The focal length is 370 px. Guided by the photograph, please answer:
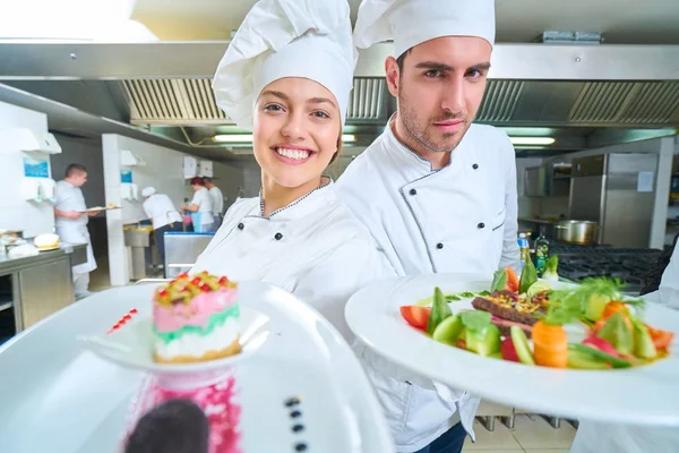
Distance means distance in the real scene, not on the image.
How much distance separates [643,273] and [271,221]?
134 inches

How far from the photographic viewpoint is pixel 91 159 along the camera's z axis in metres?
11.4

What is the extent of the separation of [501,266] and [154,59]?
3055 mm

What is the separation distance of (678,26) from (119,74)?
4679 millimetres

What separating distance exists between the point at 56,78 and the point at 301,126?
10.8 feet

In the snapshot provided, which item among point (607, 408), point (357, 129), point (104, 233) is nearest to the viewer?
point (607, 408)

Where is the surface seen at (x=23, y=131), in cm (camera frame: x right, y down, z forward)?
(-426, -127, 495)

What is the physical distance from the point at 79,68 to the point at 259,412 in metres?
3.58

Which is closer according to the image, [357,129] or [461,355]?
[461,355]

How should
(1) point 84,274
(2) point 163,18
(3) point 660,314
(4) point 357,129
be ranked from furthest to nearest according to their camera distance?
(1) point 84,274
(4) point 357,129
(2) point 163,18
(3) point 660,314

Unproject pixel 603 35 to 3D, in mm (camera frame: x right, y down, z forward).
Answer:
(2306, -1664, 3201)

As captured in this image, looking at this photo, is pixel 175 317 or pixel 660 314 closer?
pixel 175 317

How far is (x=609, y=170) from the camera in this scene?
496 centimetres

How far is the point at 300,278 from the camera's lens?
3.30 ft

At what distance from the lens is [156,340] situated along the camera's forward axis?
2.04ft

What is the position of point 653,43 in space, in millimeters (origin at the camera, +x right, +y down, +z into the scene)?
(2915, -1696, 3404)

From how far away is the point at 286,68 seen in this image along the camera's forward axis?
1.04 meters

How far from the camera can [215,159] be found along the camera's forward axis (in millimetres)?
11531

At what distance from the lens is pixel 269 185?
122 centimetres

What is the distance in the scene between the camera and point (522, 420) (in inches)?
120

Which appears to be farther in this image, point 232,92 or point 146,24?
point 146,24

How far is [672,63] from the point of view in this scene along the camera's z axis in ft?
9.63

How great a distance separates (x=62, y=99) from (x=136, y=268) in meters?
4.40
